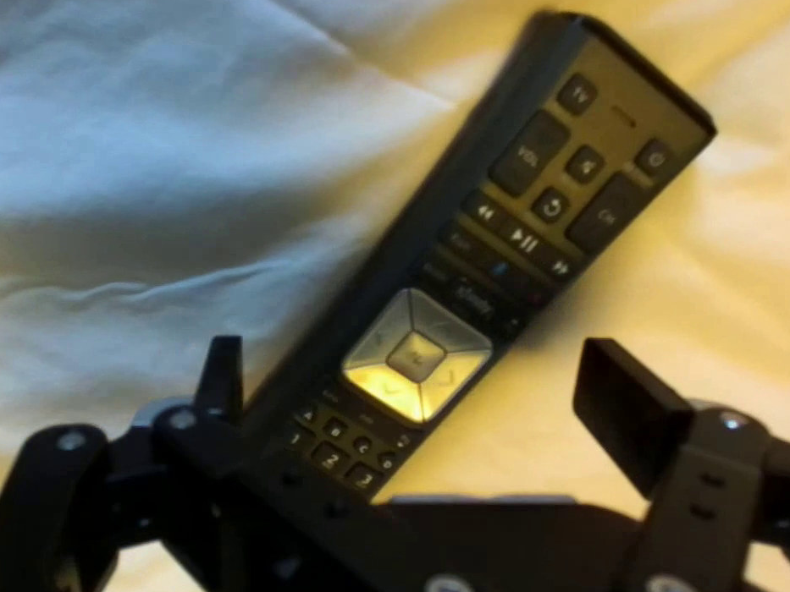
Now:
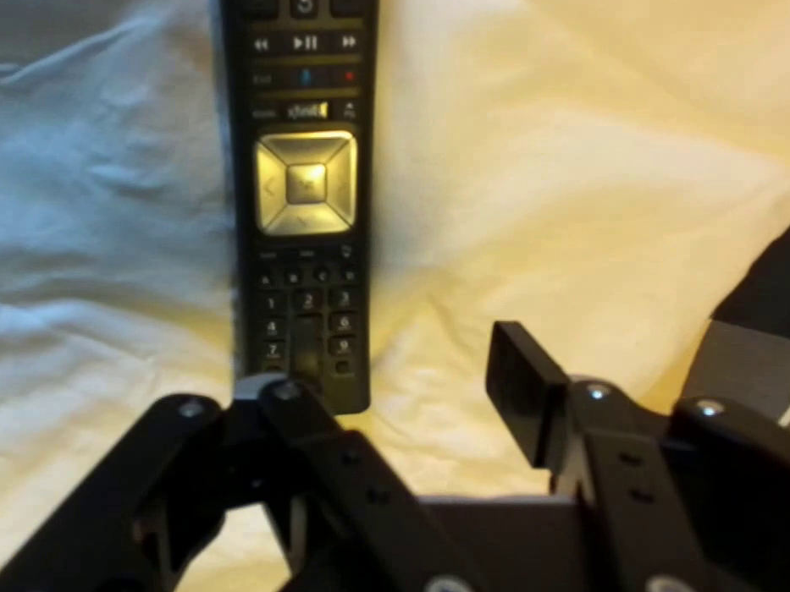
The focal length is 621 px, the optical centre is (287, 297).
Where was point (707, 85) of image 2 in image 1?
out of view
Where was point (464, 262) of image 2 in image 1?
hidden
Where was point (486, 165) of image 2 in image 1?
hidden
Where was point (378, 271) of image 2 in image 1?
hidden
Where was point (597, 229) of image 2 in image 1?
hidden
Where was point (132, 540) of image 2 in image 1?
on the gripper
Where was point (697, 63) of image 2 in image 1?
out of view
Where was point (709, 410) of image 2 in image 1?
on the gripper
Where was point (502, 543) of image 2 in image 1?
on the gripper
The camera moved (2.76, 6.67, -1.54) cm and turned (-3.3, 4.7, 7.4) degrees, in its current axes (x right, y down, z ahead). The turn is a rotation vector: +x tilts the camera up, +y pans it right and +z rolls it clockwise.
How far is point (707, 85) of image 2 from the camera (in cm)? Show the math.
In image 1: out of view, so can't triangulate
Depth by eye: about 22.8 cm
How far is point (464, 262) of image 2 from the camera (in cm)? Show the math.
In image 1: hidden, so can't triangulate
Depth by eye: about 23.7 cm
